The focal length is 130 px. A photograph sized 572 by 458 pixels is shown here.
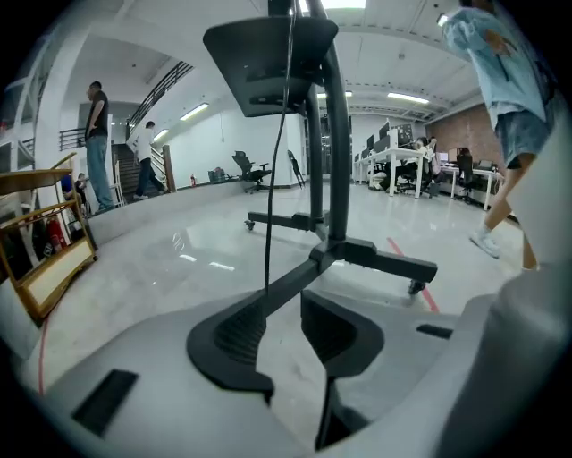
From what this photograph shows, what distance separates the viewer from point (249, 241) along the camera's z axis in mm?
701

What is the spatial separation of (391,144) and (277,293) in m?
2.632

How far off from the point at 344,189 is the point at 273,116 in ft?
11.435

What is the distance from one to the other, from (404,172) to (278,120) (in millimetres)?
2934

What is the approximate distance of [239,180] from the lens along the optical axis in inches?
133.23

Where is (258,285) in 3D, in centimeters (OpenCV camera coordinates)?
(-7.6, 19.0, 39.7)

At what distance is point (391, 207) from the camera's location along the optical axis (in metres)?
1.217

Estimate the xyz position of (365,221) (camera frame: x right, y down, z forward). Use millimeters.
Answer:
(585, -28, 859)

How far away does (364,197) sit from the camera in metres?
1.764

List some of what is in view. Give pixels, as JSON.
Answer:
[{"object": "black cable", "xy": [268, 241]}]

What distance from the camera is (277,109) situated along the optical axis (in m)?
0.422

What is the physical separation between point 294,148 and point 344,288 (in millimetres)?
3836

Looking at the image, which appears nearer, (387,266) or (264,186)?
(387,266)

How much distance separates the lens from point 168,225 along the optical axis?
3.485 ft

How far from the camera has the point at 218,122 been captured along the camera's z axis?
3149 mm

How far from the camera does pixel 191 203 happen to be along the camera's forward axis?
6.156 feet

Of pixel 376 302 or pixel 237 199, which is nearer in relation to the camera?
pixel 376 302

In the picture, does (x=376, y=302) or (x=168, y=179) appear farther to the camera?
(x=168, y=179)
